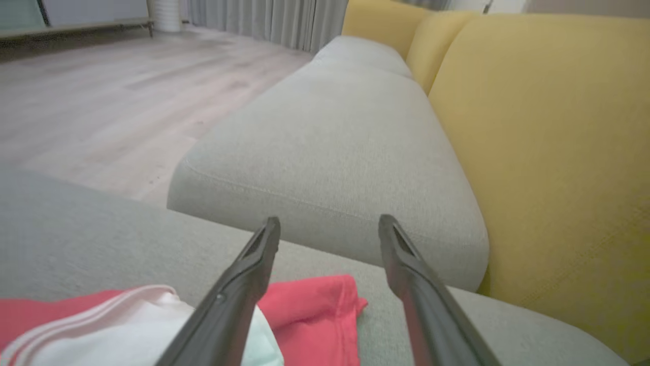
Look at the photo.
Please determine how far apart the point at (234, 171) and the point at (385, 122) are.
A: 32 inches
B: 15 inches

B

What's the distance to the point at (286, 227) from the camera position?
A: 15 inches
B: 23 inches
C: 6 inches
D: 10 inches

A

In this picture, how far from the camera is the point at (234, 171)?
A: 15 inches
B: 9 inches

A

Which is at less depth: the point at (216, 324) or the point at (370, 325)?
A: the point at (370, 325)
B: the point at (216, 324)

B

